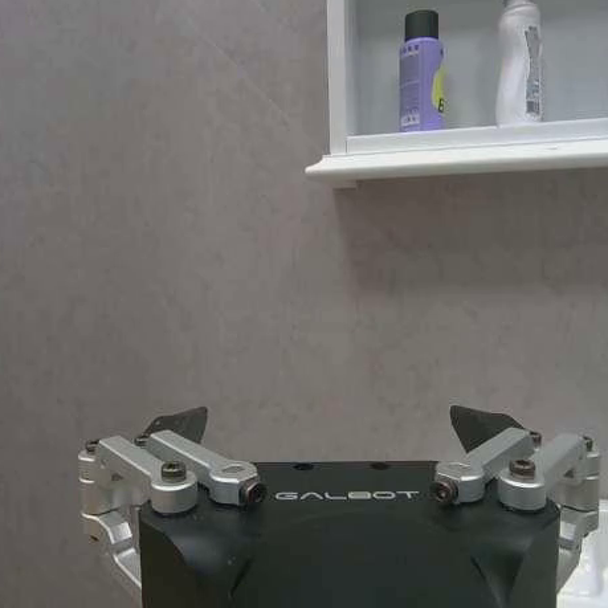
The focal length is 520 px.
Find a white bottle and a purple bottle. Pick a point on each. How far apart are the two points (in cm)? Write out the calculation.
White bottle: at (517, 105), depth ≈ 43.3 cm
Purple bottle: at (423, 92), depth ≈ 45.0 cm
Gap in the image plane ≈ 7.7 cm
Depth gap = 45.0 - 43.3 = 1.7 cm
Distance = √(gap in the image plane² + depth gap²) = √(7.7² + 1.7²) = 7.9 cm
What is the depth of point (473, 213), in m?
0.586
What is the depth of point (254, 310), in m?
0.625
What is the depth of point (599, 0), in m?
0.472
